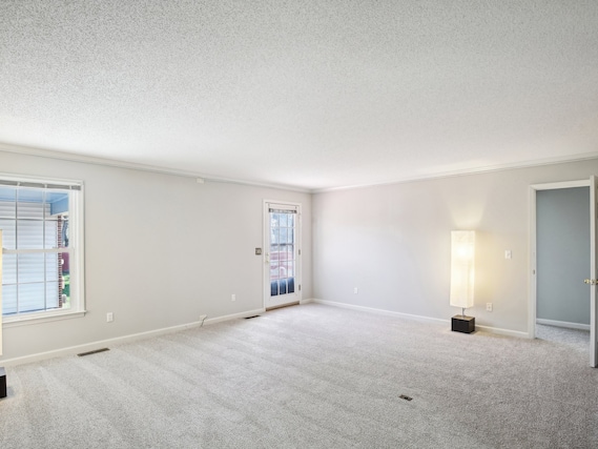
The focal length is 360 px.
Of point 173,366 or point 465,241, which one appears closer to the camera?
point 173,366

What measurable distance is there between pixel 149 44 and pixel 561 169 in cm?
508

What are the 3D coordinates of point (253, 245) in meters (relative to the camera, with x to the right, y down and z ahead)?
(-0.82, 0.38, 6.58)

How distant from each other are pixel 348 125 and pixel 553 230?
4534 millimetres

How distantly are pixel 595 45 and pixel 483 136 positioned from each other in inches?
69.8

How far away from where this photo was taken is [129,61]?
212 cm

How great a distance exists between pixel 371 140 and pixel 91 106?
2603 mm

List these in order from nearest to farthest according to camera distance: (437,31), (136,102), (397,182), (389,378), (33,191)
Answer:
(437,31) → (136,102) → (389,378) → (33,191) → (397,182)

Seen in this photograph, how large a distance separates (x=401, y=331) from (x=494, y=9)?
448 centimetres

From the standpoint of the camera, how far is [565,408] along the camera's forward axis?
290 centimetres

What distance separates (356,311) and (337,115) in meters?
4.51

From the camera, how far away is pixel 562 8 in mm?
1635

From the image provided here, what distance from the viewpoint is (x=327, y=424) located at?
2.71m

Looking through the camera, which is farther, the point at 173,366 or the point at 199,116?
the point at 173,366

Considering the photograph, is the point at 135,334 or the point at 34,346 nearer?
the point at 34,346

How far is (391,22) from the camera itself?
174 centimetres

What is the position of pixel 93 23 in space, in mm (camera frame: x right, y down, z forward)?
(-993, -968, 1746)

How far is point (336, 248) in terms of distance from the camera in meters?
7.26

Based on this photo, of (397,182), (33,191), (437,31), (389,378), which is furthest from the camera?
(397,182)

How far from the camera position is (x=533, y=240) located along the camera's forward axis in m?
4.93

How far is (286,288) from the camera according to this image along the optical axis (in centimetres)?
723

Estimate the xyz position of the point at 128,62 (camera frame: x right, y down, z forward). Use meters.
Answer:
(-1.00, -0.96, 2.13)

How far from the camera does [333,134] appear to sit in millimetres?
3627
